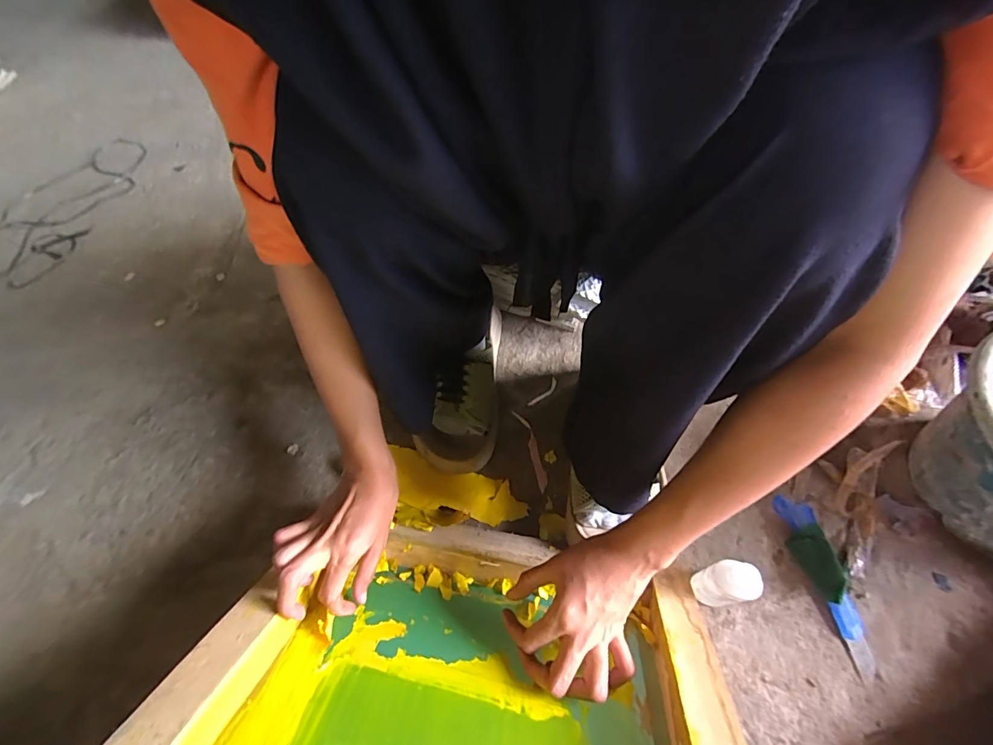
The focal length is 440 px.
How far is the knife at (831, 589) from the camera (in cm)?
43.3
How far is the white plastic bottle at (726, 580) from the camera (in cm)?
40.6
